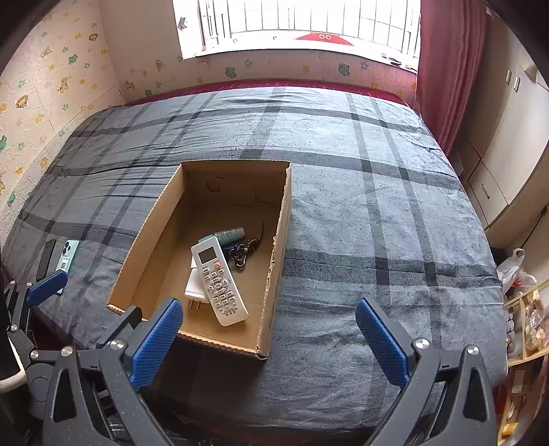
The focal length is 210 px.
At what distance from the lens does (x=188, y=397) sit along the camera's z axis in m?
0.235

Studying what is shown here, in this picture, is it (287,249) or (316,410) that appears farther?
(287,249)

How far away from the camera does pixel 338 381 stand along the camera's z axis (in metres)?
0.242

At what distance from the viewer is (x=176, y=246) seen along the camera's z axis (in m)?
0.391

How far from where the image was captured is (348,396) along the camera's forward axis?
22.7 cm

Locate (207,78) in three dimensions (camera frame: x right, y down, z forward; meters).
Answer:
(-0.418, -1.056, 1.060)

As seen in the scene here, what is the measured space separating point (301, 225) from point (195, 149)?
1.406 feet

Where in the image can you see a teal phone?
[67,256]

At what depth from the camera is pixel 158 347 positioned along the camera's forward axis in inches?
3.22

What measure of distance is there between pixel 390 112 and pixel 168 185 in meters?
0.875

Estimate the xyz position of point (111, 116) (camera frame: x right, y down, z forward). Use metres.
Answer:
(-0.946, -0.723, 0.822)

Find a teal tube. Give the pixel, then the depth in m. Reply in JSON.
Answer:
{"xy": [226, 235], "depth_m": 0.370}

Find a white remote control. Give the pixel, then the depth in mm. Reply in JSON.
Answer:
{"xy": [218, 281], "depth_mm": 303}

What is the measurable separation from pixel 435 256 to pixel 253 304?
0.373 m

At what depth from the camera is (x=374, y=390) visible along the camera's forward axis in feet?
0.742

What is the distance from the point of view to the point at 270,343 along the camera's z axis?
0.282 m

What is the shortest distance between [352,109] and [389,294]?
2.313ft

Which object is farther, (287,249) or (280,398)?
(287,249)

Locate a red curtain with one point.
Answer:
(450, 69)

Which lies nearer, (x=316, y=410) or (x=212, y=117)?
(x=316, y=410)

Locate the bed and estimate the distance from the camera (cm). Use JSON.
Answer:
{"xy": [360, 205], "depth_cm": 42.1}

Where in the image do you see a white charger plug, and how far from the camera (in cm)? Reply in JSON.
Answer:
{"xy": [194, 286], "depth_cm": 31.5}

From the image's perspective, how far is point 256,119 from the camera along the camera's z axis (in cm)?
64.7
